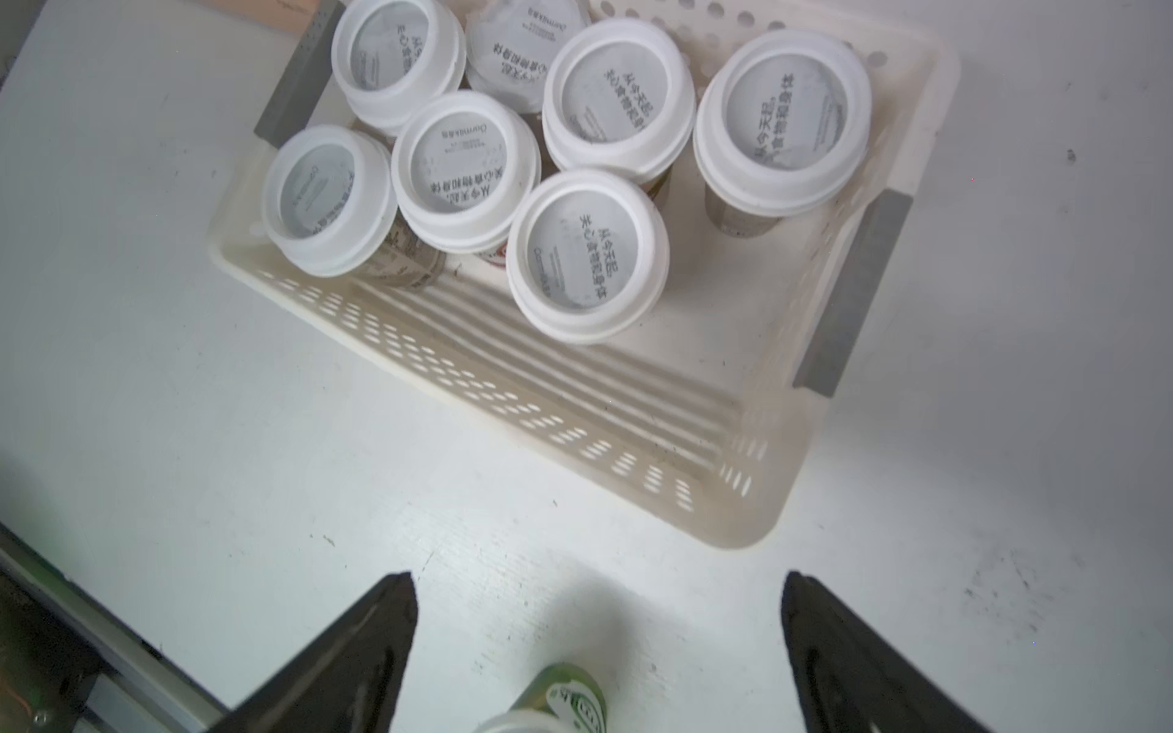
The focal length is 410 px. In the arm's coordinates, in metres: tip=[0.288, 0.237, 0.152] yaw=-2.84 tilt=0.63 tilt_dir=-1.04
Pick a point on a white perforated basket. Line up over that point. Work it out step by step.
White perforated basket: pixel (682, 413)
Spot straight below the gripper: (634, 498)
Offset right in the image ≈ 0.028 m
Offset up in the image ≈ 0.045 m
Image right, in the arm's axes = (cos(yaw), sin(yaw)) = (cos(-2.84), sin(-2.84)) = (-0.955, -0.297)
Image up, in the arm's axes = (-sin(yaw), cos(yaw)) = (0.297, -0.955)
Move = offset right × image right + offset up × image up = 0.028 × (-0.955, -0.297) + 0.045 × (0.297, -0.955) = (-0.013, -0.051) m
Target = tip + move = (0.288, 0.237) + (-0.013, -0.051) = (0.275, 0.186) m
Length of the move = √((-0.013)² + (-0.051)²) = 0.053 m
Lined up before moving (within 0.02 m)? 0.053 ≥ 0.02, so no
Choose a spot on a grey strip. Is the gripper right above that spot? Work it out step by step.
Grey strip: pixel (853, 291)
Spot straight below the gripper: (634, 498)
Offset right in the image ≈ 0.088 m
Offset up in the image ≈ 0.085 m
Image right, in the arm's axes = (cos(yaw), sin(yaw)) = (cos(-2.84), sin(-2.84)) = (-0.955, -0.297)
Image up, in the arm's axes = (-sin(yaw), cos(yaw)) = (0.297, -0.955)
Move = offset right × image right + offset up × image up = 0.088 × (-0.955, -0.297) + 0.085 × (0.297, -0.955) = (-0.059, -0.107) m
Target = tip + move = (0.288, 0.237) + (-0.059, -0.107) = (0.229, 0.130) m
Length of the move = √((-0.059)² + (-0.107)²) = 0.122 m
Lined up (within 0.02 m)? 0.122 ≥ 0.02, so no
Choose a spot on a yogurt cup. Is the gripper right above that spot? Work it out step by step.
Yogurt cup: pixel (784, 115)
Spot straight below the gripper: (634, 498)
Offset right in the image ≈ 0.071 m
Offset up in the image ≈ 0.161 m
Image right, in the arm's axes = (cos(yaw), sin(yaw)) = (cos(-2.84), sin(-2.84)) = (-0.955, -0.297)
Image up, in the arm's axes = (-sin(yaw), cos(yaw)) = (0.297, -0.955)
Move = offset right × image right + offset up × image up = 0.071 × (-0.955, -0.297) + 0.161 × (0.297, -0.955) = (-0.020, -0.175) m
Target = tip + move = (0.288, 0.237) + (-0.020, -0.175) = (0.268, 0.062) m
Length of the move = √((-0.020)² + (-0.175)²) = 0.176 m
Lined up (within 0.02 m)? 0.176 ≥ 0.02, so no
